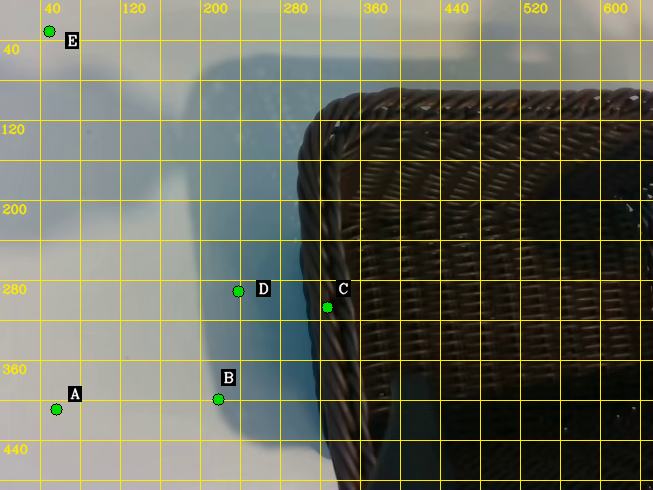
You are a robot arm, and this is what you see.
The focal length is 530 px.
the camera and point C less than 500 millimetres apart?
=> Yes.
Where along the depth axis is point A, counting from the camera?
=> The camera is 253 millimetres from point A.
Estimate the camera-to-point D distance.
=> It's roughly 284 millimetres from the lens.
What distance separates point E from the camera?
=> Around 271 millimetres.
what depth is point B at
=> Its depth is about 275 millimetres.
